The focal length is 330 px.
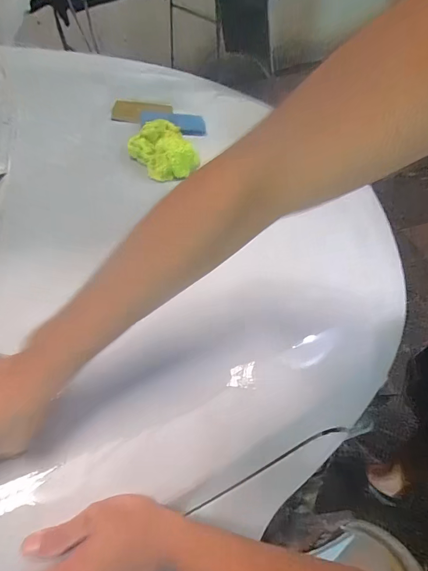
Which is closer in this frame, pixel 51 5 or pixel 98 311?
pixel 98 311

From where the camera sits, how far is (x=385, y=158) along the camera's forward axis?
0.660 feet

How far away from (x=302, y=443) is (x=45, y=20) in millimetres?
1581

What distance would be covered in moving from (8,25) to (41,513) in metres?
1.652

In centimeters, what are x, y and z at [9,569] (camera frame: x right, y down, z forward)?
(-17.6, 24.4, 27.4)

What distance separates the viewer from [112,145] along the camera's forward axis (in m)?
0.629

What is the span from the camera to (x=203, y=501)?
35.5 centimetres

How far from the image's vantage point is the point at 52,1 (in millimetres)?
1159

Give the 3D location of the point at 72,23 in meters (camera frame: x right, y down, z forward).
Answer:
(-0.564, -1.039, 1.319)

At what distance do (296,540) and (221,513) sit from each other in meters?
0.224

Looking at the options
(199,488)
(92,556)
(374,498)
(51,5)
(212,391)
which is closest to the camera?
(92,556)

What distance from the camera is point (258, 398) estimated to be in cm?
41.2

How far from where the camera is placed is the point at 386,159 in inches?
7.93

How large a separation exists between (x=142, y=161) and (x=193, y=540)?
22.84 inches

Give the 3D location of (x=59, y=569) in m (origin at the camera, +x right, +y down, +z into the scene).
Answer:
(-0.132, 0.241, 0.271)

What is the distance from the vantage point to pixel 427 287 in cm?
132.4

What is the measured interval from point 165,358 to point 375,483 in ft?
3.228

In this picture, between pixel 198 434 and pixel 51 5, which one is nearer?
pixel 198 434

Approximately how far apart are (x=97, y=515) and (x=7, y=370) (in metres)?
0.155

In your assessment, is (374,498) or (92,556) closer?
(92,556)

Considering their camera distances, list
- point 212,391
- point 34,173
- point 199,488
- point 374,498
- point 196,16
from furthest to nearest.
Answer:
1. point 196,16
2. point 374,498
3. point 34,173
4. point 212,391
5. point 199,488

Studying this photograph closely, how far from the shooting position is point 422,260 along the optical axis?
4.217 feet

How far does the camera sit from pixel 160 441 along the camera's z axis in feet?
1.162
